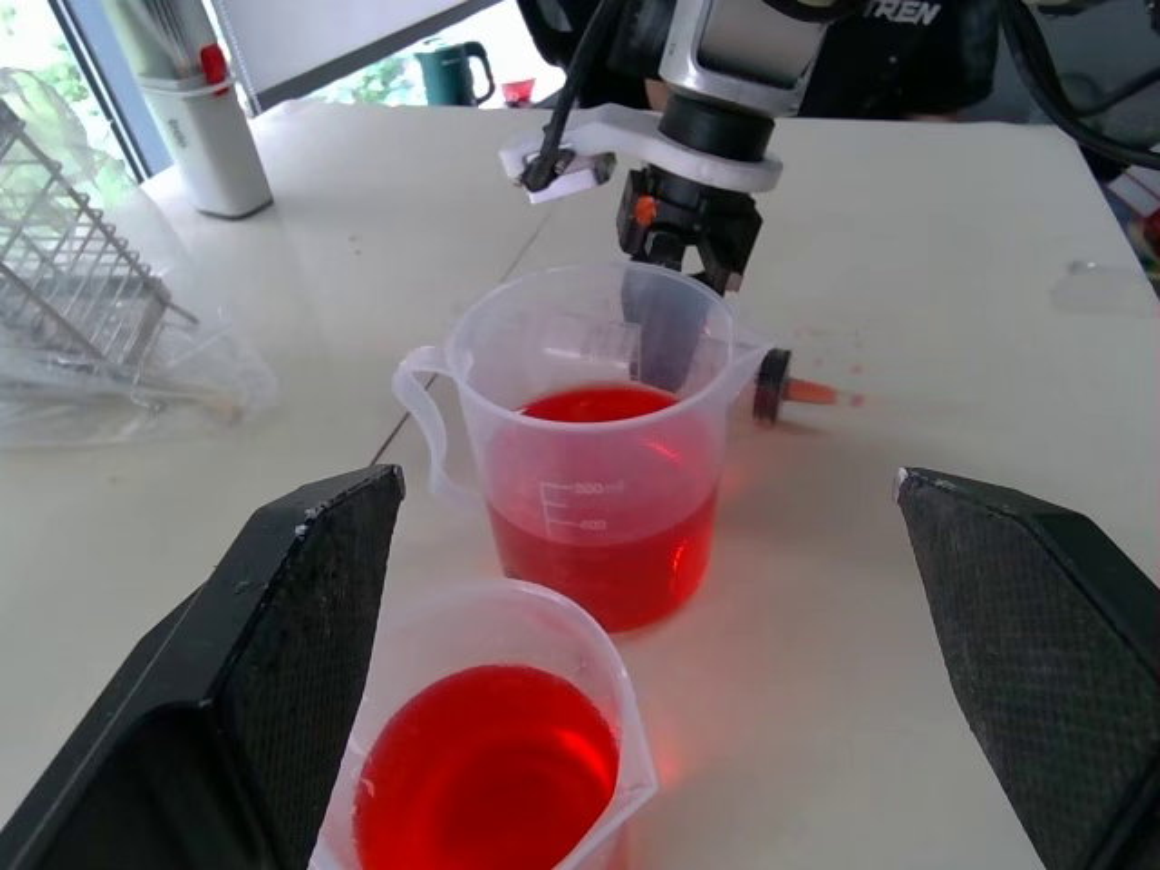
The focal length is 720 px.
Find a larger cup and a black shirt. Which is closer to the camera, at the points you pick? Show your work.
Larger cup: pixel (602, 508), depth ~ 22.4 cm
Black shirt: pixel (899, 58), depth ~ 88.1 cm
Comparison: 22.4 < 88.1
Closer to the camera: larger cup
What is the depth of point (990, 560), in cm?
7.7
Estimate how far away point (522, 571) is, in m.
0.259
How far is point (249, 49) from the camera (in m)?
0.947
